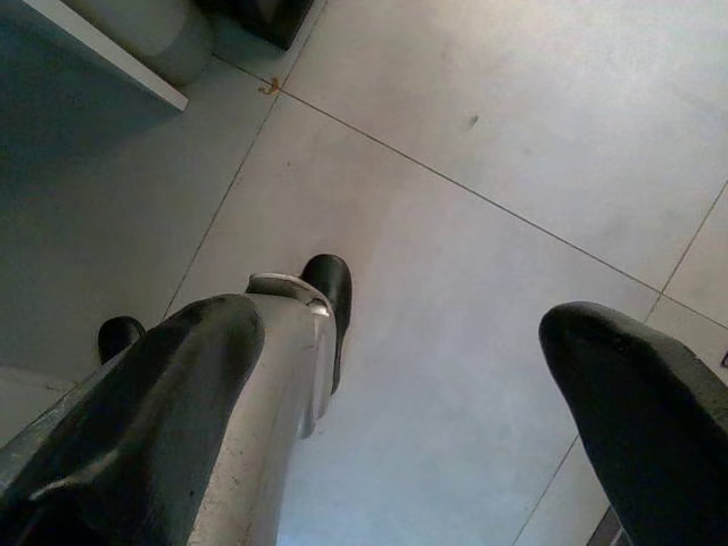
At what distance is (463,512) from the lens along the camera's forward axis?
0.626 meters

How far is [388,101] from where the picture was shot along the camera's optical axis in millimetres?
593

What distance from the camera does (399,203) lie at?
602 mm

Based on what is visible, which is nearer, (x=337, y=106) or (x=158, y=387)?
(x=158, y=387)

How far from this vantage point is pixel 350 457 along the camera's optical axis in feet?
2.074

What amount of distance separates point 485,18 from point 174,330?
24.67 inches

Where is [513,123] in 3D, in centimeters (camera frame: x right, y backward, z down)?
(18.9, -58.7, -18.6)

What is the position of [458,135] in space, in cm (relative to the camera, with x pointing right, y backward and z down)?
(12.0, -59.1, -17.1)

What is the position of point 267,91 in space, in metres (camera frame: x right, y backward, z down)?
(-0.127, -0.602, -0.233)

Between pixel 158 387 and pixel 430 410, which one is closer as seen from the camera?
pixel 158 387

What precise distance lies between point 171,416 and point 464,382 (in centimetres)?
58.8

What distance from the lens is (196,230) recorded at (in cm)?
62.1

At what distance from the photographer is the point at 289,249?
616mm

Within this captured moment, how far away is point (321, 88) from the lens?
0.598m

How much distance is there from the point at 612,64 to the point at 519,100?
0.410ft

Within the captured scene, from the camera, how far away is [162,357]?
69 mm

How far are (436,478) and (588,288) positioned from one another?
1.064ft

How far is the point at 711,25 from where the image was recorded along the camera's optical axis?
577 millimetres

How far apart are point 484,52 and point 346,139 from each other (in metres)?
0.205

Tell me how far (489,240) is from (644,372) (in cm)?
54.5

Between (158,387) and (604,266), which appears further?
(604,266)
